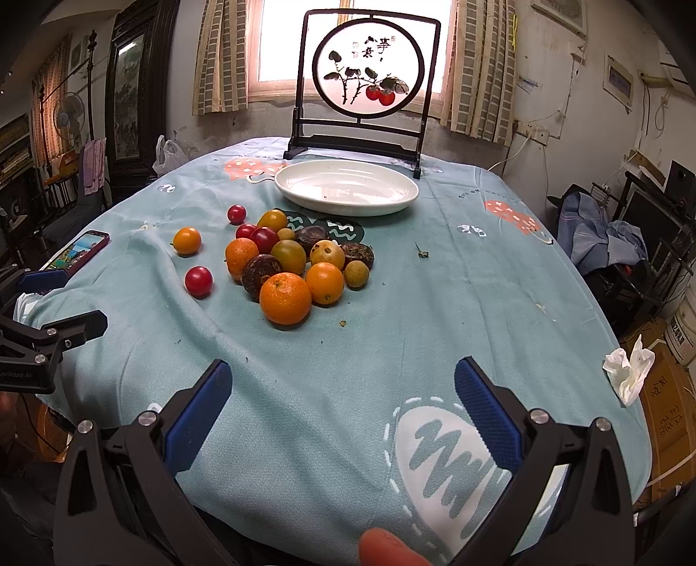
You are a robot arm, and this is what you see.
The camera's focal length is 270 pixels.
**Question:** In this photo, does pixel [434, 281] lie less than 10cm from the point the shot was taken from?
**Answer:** No.

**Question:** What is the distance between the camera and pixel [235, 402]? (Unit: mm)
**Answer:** Roughly 157mm.

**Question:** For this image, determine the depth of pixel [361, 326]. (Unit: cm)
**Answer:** Around 23.6cm.

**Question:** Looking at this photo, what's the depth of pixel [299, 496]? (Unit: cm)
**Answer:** Roughly 11.6cm from the viewpoint.

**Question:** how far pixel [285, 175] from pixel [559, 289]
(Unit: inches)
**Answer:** My estimate is 20.0in.

